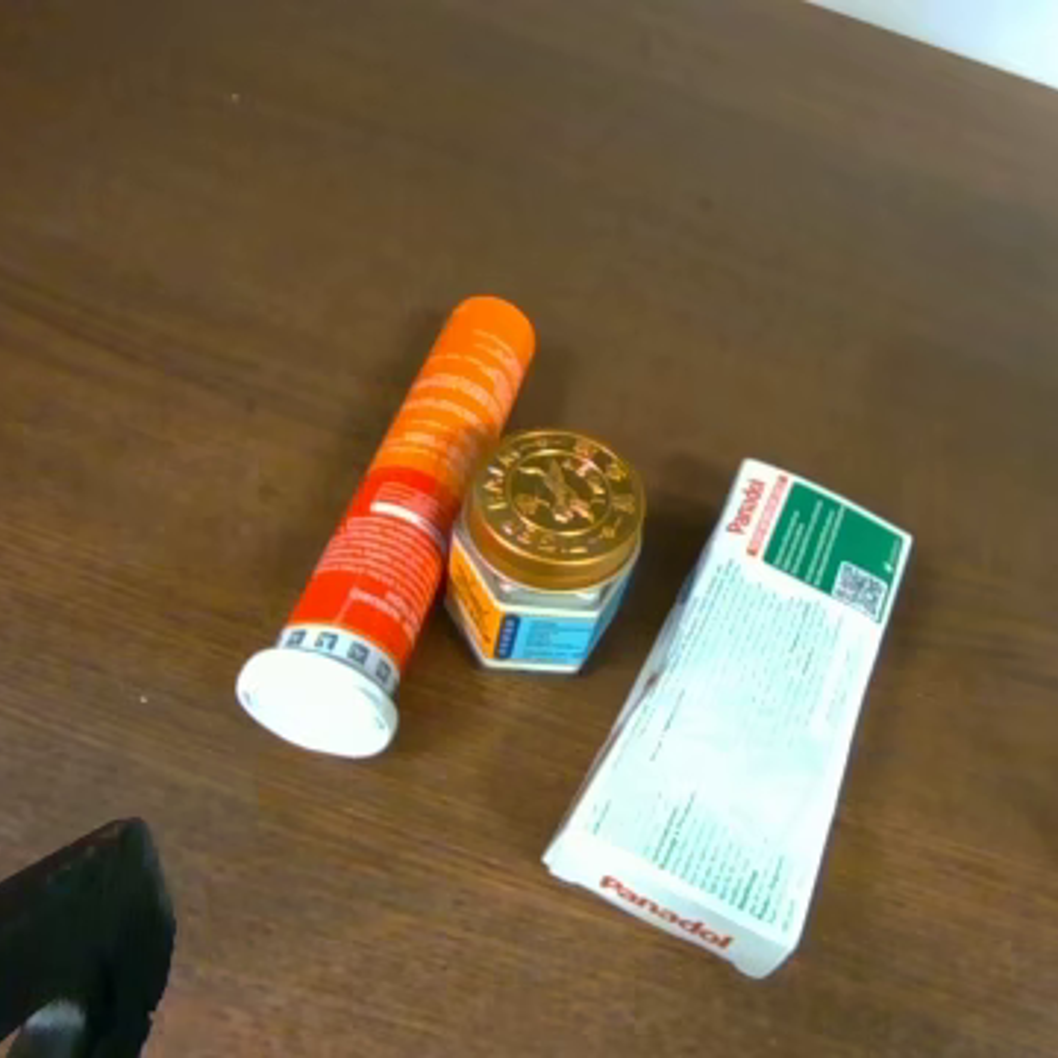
From the camera's view, can you rule out the gold-capped jar being to the left of the orange bottle seen at (318, 680)?
Answer: yes
To bring the orange bottle seen at (318, 680) into the middle of the view after focusing on the gold-capped jar, should I tell the operator to pan left or right?
Answer: left
